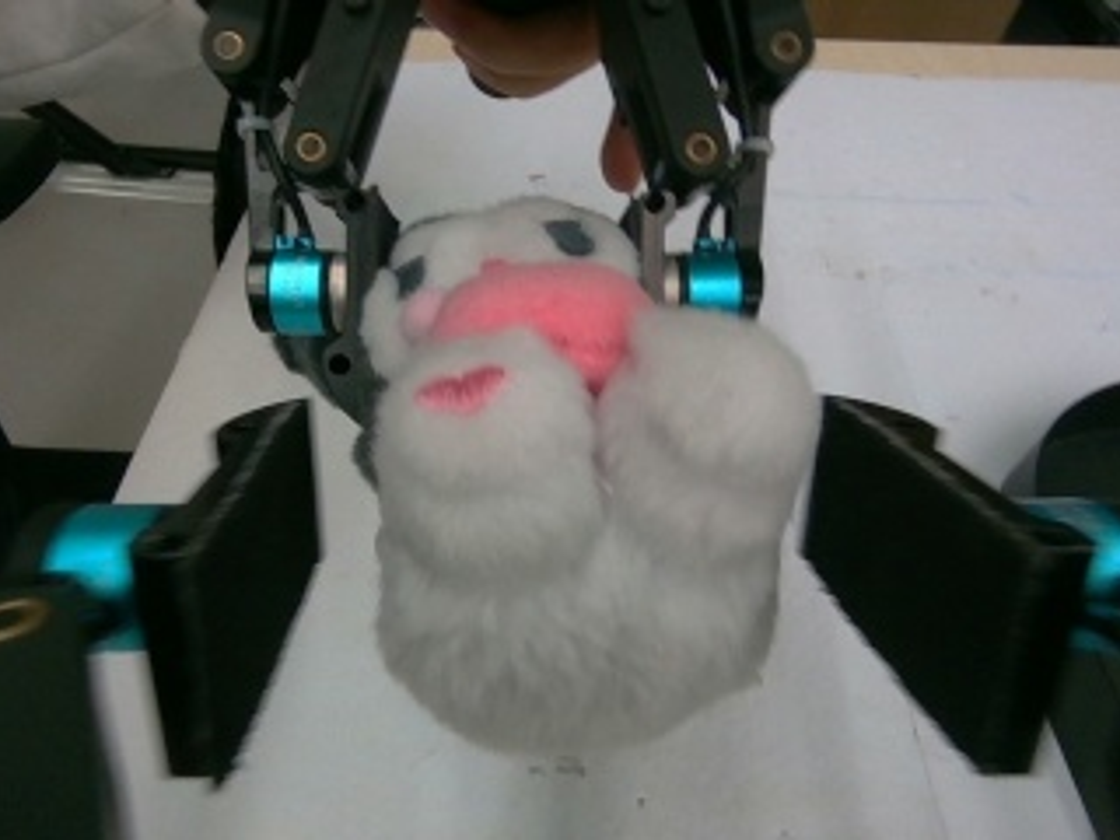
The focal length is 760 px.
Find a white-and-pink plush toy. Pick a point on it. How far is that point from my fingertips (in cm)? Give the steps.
Where the fingertips would meet: at (542, 463), depth ~ 11.2 cm
White-and-pink plush toy: at (593, 428), depth ~ 7.6 cm
Forward = object depth - fingertip depth = 7.6 - 11.2 = -3.6 cm
Right of the fingertips ~ 0.2 cm
Down from the fingertips ~ -0.6 cm
Total distance = sqrt(forward**2 + right**2 + down**2) = sqrt((-3.6)**2 + 0.2**2 + (-0.6)**2) = 3.7 cm
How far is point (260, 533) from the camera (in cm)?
8.1
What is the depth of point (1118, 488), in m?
0.27
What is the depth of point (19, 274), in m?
1.53
